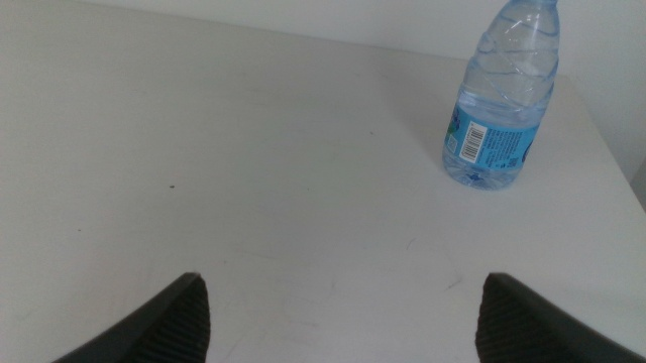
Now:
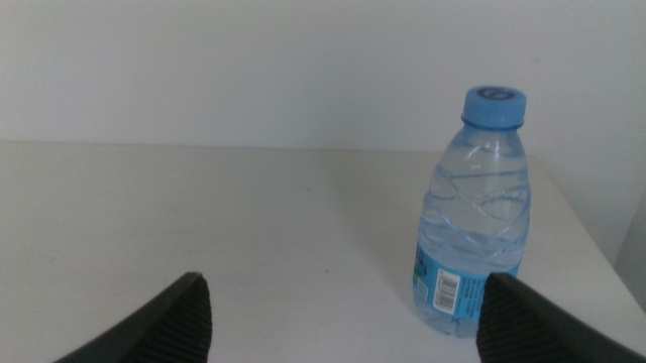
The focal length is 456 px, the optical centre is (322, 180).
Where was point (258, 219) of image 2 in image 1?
[315, 91]
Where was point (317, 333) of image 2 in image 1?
[360, 170]
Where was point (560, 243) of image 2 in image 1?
[577, 141]
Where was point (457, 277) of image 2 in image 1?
[485, 128]
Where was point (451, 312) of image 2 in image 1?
[473, 161]
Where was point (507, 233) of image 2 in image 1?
[532, 93]
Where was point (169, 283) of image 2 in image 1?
[241, 123]
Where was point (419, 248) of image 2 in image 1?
[456, 107]
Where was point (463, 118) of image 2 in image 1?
out of view
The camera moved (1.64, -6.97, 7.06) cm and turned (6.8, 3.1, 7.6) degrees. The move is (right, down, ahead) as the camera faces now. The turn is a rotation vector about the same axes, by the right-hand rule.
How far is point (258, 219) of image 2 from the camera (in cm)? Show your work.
Match in image 1: (315, 91)
Lens distortion: small
Without the rotation = (315, 91) rotated by (-6.8, -3.1, -7.6) degrees = (283, 149)
Disparity in y = 149 − 219 = -70 px
Pixels from centre = 149 − 180 = -31 px
Depth = (focal length × move down − pixels from centre × move ahead) / disparity = (456 × (-6.97) − (-31) × 7.06) / (-70) = (-3178.32 − (-218.86)) / (-70) = -2959.46 / (-70) = 42.3 cm
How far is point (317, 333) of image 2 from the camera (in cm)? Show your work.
Match in image 1: (360, 170)
Lens distortion: small
Without the rotation = (360, 170) rotated by (-6.8, -3.1, -7.6) degrees = (337, 221)
Disparity in y = 221 − 333 = -112 px
Pixels from centre = 221 − 180 = 41 px
Depth = (focal length × move down − pixels from centre × move ahead) / disparity = (456 × (-6.97) − 41 × 7.06) / (-112) = (-3178.32 − 289.46) / (-112) = -3467.78 / (-112) = 31.0 cm
